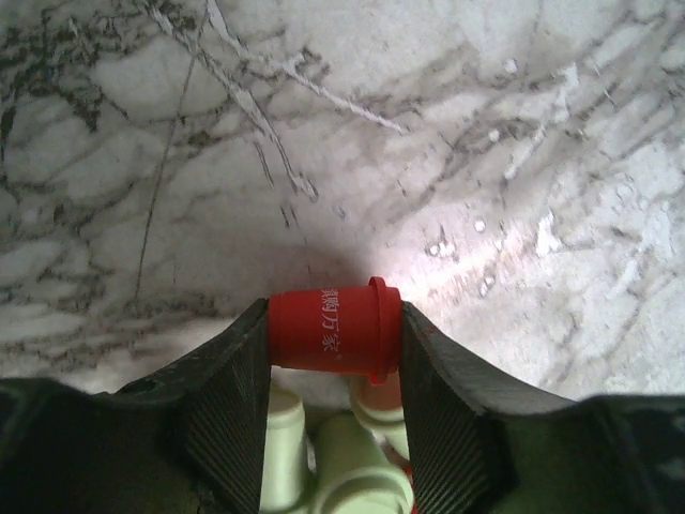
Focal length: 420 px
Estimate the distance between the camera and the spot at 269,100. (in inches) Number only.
5.3
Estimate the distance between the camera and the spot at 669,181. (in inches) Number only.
7.1
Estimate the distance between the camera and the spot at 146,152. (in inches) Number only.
5.1
